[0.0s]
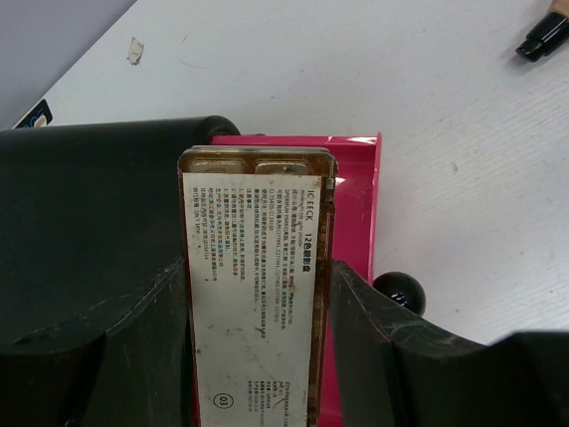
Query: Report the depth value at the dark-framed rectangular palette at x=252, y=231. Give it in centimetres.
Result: 13.5
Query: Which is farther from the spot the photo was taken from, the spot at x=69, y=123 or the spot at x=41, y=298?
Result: spot at x=69, y=123
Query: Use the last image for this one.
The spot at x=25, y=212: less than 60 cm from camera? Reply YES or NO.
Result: YES.
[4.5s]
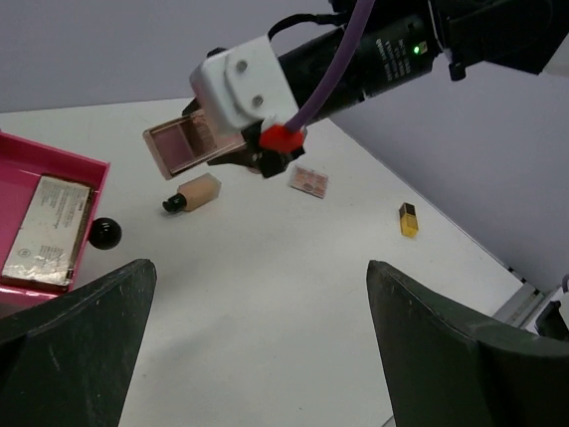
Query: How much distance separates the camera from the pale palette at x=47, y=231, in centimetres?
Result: 34.2
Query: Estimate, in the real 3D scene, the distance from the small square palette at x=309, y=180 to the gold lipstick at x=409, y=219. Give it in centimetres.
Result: 20.2
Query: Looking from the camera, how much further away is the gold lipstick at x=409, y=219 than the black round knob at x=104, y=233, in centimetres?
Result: 38.9
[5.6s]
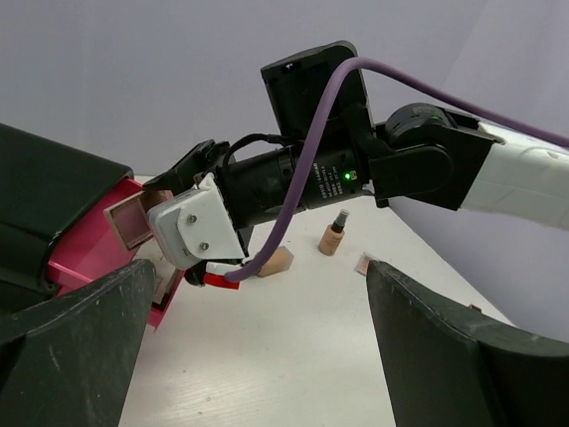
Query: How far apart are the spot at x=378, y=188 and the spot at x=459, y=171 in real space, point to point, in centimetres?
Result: 5.9
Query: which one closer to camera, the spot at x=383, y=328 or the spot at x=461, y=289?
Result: spot at x=383, y=328
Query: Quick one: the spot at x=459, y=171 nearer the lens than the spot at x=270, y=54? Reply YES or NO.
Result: YES.
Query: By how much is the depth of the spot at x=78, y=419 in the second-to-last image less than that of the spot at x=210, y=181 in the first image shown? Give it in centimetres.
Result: 3.7
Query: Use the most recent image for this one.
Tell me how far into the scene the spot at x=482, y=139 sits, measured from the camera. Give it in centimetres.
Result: 27.7
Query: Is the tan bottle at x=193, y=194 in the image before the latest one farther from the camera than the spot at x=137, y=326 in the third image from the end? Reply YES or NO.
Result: YES.
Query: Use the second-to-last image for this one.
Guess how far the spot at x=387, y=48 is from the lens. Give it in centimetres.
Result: 26.8
